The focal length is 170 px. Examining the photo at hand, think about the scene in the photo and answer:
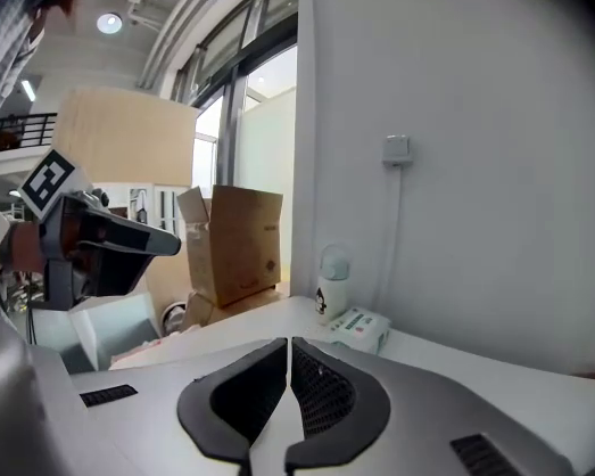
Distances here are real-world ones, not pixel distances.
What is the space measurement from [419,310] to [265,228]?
2.087ft

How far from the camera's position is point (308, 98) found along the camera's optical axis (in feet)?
1.95

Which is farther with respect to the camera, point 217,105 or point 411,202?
point 217,105

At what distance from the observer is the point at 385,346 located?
32.8 centimetres

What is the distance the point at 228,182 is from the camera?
4.605 ft

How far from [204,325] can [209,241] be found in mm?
353

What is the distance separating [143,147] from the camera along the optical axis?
873 mm

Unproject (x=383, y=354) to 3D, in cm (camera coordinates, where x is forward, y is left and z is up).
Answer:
(30.4, -19.2, -24.8)

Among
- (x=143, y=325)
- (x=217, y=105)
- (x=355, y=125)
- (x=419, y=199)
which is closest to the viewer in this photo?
(x=419, y=199)

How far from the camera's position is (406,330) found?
1.476 ft

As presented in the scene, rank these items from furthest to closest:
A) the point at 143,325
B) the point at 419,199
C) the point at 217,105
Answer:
the point at 217,105 → the point at 143,325 → the point at 419,199

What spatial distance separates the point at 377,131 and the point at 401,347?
2.000ft

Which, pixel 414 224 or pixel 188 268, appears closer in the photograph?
pixel 414 224

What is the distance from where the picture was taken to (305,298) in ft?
1.91

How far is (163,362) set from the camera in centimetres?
23.6

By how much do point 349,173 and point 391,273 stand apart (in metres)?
0.35

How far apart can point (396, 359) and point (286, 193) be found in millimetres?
1023

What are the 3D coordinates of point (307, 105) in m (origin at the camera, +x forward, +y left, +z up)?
(0.601, -0.045, 0.525)

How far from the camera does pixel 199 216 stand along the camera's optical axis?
0.55 meters

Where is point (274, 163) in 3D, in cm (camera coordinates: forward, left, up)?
(115.2, 15.3, 52.0)

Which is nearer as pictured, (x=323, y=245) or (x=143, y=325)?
(x=323, y=245)

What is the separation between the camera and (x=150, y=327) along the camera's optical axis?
104.8cm

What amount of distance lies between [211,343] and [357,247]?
50.3cm
